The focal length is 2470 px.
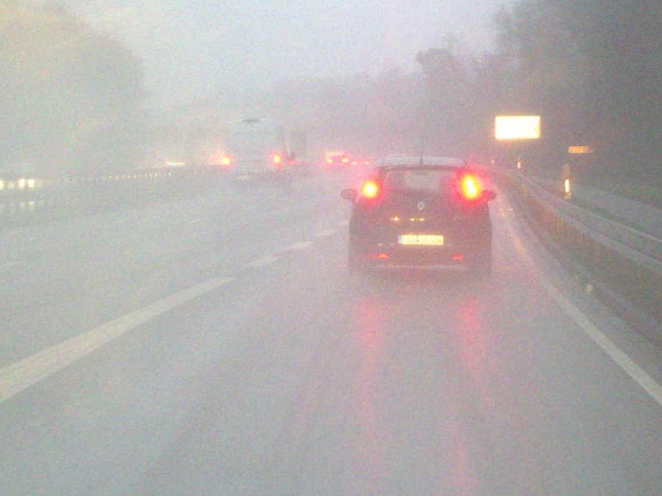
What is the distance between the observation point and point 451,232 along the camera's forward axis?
27.2 metres

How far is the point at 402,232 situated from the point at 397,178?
61 centimetres

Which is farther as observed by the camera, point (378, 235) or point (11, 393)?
point (378, 235)

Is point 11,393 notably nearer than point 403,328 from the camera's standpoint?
Yes

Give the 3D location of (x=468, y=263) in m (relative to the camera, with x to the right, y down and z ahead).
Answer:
(1.52, 0.17, 27.21)

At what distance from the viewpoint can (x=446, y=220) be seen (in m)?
27.3

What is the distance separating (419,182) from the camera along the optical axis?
2734 cm

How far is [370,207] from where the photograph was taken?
27.3 meters

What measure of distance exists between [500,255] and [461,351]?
3.74ft

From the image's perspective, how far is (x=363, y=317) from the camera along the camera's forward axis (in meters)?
27.2

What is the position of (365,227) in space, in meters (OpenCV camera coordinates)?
(0.38, -0.22, 27.17)

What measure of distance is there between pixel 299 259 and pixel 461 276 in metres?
1.81

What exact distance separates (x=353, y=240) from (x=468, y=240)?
127 cm

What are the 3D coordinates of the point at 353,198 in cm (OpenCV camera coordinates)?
(25, -55, 2731)

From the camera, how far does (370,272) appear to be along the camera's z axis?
89.5ft

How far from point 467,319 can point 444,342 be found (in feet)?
1.19

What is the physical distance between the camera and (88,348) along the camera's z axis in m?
18.4

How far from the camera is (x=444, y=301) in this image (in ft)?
89.5

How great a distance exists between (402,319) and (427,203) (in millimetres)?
1310

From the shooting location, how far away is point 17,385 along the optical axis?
51.3ft

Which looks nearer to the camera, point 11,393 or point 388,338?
point 11,393
